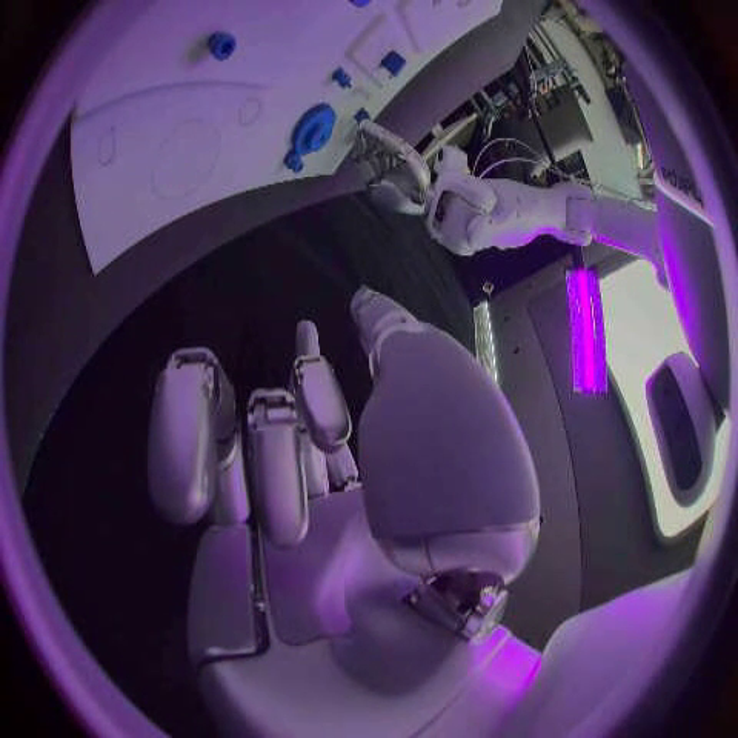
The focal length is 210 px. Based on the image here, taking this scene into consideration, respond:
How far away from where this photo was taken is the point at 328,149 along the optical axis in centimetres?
25.6

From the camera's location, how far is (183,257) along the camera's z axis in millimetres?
192

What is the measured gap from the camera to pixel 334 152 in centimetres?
27.7

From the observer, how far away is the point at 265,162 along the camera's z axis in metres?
0.18

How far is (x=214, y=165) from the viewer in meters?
0.13

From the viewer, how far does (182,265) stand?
200 millimetres

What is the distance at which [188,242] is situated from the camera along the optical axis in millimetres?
182
